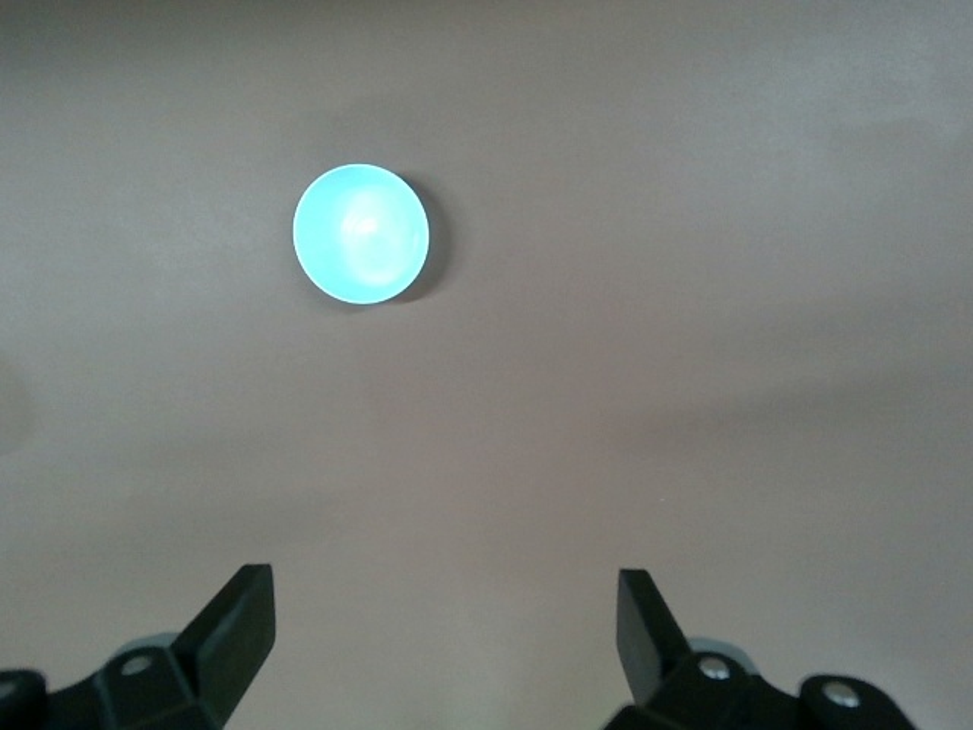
Input: Ignoring left-right and up-down, how far ahead of the fingers along the tool axis is the blue bowl @ (359, 219)? Use centimetres. No need to be exact. Return JSON.
Output: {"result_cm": 41}
Input: Align with the blue bowl @ (359, 219): left or right? Return JSON.
Output: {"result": "left"}
Input: How far above or below the gripper's pointing line is the blue bowl @ (359, 219) in the wrist camera image? Use centimetres. No need to be exact. Return JSON. Count up as positive.
Output: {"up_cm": 15}
